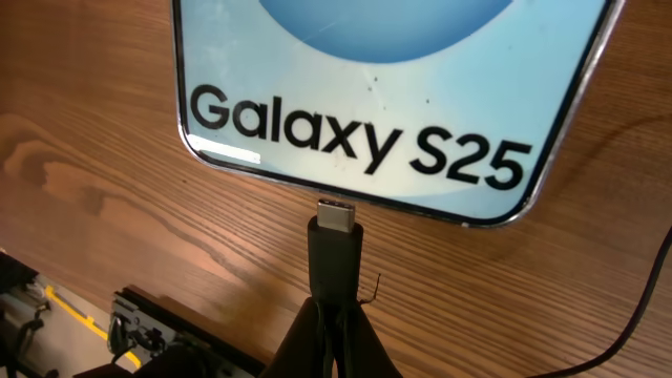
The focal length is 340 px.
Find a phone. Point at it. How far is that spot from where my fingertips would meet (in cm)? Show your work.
Where the fingertips would meet: at (331, 313), depth ≈ 9.5 cm
Phone: at (391, 103), depth ≈ 6.0 cm
Ahead = object depth − fingertip depth = 6.0 − 9.5 = -3.5 cm
Right of the fingertips ≈ 1.0 cm
Down from the fingertips ≈ -5.0 cm
Total distance = √(ahead² + right² + down²) = √((-3.5)² + 1.0² + (-5.0)²) = 6.2 cm
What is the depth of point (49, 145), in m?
0.50
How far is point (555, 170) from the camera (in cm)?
28.8
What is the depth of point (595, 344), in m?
0.29
